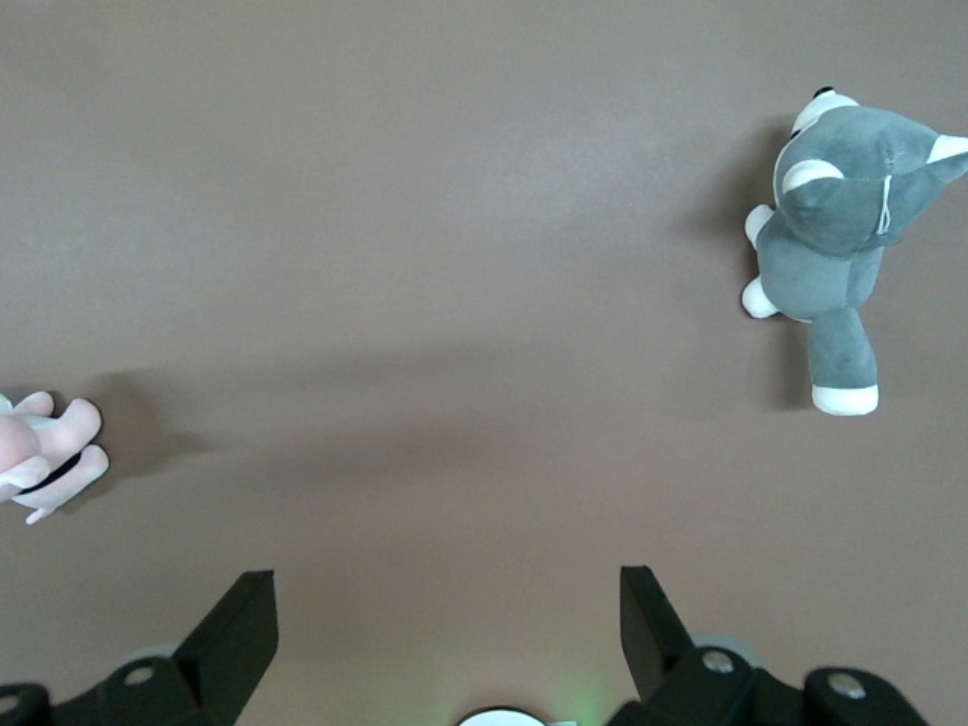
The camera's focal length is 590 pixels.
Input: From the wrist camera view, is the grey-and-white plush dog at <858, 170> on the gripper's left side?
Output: Nope
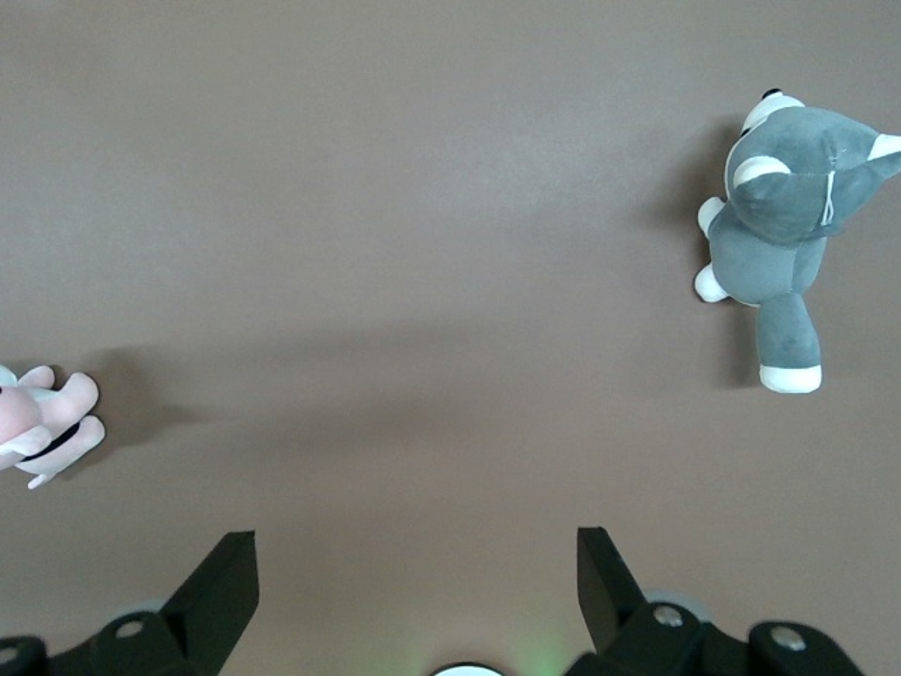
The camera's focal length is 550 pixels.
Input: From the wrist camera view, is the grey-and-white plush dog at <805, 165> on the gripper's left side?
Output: Nope
